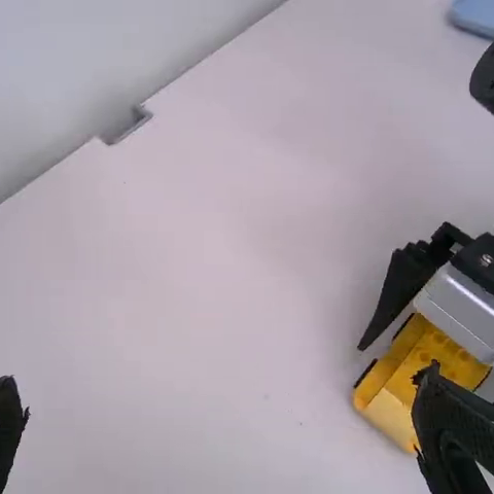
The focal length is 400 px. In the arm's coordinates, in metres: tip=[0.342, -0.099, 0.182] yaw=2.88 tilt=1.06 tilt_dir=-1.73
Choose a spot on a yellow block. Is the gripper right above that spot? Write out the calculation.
Yellow block: at (384, 396)
Going straight down, the gripper lands at: (274, 476)
Error right in the image ≈ 0.076 m
Error up in the image ≈ 0.041 m
Image right, in the arm's axes = (cos(yaw), sin(yaw)) = (cos(2.88), sin(2.88)) = (-0.966, 0.259)
Image up, in the arm's axes = (-sin(yaw), cos(yaw)) = (-0.259, -0.966)
Move = error right × image right + error up × image up = 0.076 × (-0.966, 0.259) + 0.041 × (-0.259, -0.966) = (-0.084, -0.020) m
New position = tip + move = (0.342, -0.099) + (-0.084, -0.020) = (0.258, -0.119) m
Distance to move = √((-0.084)² + (-0.020)²) = 0.086 m
Lined up (within 0.02 m)? 0.086 ≥ 0.02, so no
